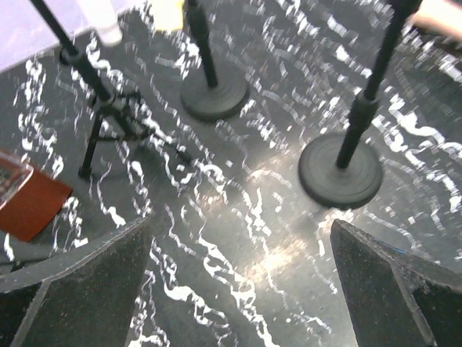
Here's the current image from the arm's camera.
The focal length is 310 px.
does the gripper need to shift right to line up with the white microphone at pixel (98, 10)
Yes or no?
no

Robot self-check: advance 400 mm in gripper direction; still short of the white microphone at pixel (98, 10)? Yes or no?
no

